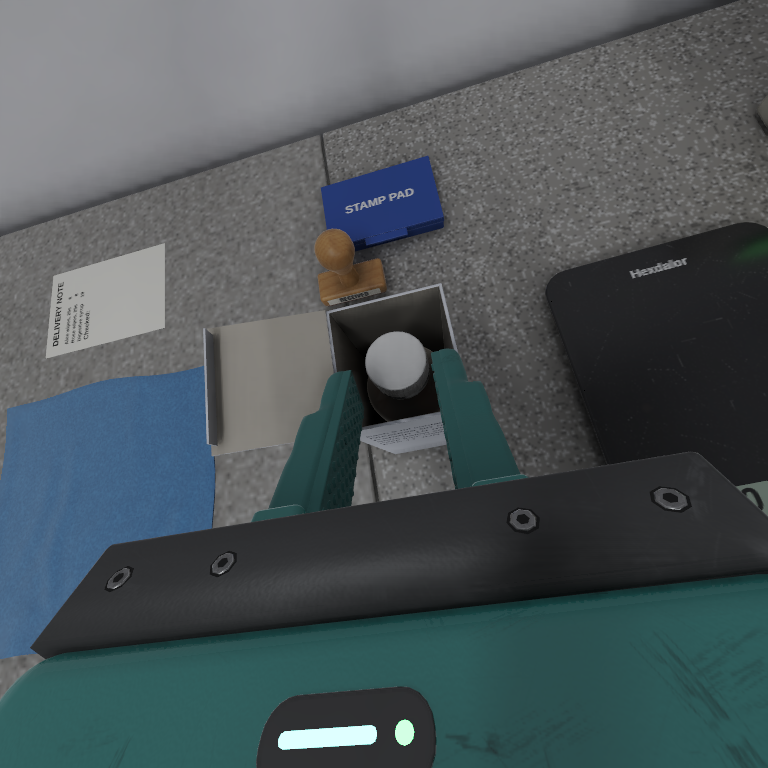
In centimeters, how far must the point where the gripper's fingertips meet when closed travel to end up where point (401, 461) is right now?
16.5

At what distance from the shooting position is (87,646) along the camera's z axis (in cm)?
5.7

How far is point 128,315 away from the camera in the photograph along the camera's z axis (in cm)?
39.6

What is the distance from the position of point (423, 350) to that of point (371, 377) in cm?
2.8

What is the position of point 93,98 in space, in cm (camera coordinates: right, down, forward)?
(-27.8, -27.3, 35.1)

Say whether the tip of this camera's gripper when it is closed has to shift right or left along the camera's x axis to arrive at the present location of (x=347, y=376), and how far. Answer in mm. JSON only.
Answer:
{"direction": "left", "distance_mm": 19}

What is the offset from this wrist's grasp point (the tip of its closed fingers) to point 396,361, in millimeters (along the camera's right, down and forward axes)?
(1, -10, 21)

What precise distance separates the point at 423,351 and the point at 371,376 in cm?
2.7

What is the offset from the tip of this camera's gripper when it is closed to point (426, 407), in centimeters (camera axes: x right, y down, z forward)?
(1.9, 1.4, 5.1)

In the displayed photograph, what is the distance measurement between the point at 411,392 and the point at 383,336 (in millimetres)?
31

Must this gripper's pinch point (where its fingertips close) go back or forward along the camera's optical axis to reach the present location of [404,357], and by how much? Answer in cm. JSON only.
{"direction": "forward", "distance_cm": 2.1}

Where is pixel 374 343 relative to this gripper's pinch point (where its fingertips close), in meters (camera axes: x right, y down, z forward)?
(-0.010, -0.019, 0.026)

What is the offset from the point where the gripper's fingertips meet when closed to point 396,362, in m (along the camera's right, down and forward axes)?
(0.001, -0.009, 0.021)

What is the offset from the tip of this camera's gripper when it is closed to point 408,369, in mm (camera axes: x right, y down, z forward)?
(6, -6, 19)

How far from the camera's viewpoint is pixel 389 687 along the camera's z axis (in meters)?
0.04

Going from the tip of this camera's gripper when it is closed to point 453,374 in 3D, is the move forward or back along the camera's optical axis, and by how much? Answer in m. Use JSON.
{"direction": "back", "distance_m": 0.028}

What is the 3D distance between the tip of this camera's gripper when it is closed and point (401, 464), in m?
0.17

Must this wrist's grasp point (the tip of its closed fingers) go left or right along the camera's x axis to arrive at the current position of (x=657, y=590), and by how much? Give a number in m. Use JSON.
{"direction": "right", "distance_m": 0.028}

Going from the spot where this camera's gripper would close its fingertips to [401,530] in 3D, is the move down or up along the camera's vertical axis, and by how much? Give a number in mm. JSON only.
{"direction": "down", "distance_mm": 25}

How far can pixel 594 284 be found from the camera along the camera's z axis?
291 millimetres
